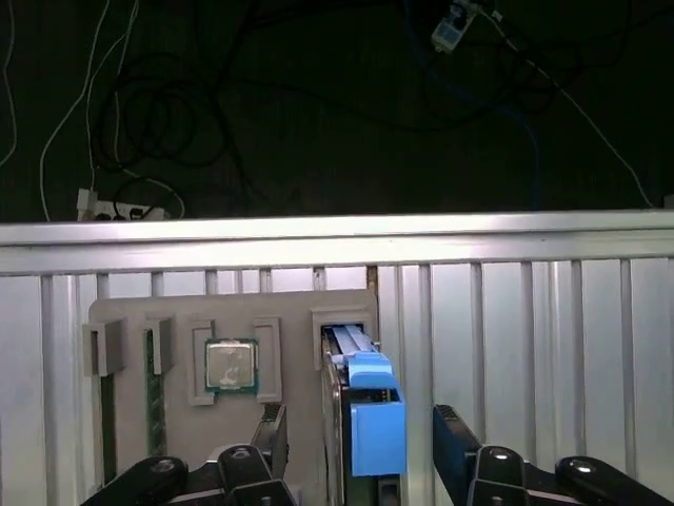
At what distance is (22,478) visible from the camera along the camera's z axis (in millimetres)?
301

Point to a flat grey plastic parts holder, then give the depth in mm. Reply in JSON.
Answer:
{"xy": [296, 317], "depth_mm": 301}

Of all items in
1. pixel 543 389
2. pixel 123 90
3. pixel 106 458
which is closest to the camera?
pixel 106 458

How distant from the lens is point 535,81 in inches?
46.37

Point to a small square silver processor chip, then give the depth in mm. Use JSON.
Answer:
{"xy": [230, 367], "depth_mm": 287}

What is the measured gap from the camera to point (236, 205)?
114.0cm

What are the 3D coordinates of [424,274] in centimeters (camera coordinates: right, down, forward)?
(6.7, 1.2, 31.6)

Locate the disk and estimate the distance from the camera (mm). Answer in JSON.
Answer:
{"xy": [376, 436], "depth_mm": 153}

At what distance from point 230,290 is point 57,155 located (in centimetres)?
111.8

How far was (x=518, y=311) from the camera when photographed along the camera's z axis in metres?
0.319

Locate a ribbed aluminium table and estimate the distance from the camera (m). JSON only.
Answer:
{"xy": [527, 337], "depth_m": 0.319}

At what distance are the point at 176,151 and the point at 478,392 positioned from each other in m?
1.065

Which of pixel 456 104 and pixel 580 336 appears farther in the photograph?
pixel 456 104

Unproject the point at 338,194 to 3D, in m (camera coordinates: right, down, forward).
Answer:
(0.004, -0.176, 1.152)

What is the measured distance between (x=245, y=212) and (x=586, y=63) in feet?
3.475

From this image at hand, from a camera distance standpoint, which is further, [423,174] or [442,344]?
[423,174]

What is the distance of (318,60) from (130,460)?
3.616 ft

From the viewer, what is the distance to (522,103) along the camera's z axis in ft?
3.865

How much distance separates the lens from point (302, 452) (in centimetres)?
30.0

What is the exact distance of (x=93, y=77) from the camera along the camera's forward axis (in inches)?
44.76

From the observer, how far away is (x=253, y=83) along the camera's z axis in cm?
114.2
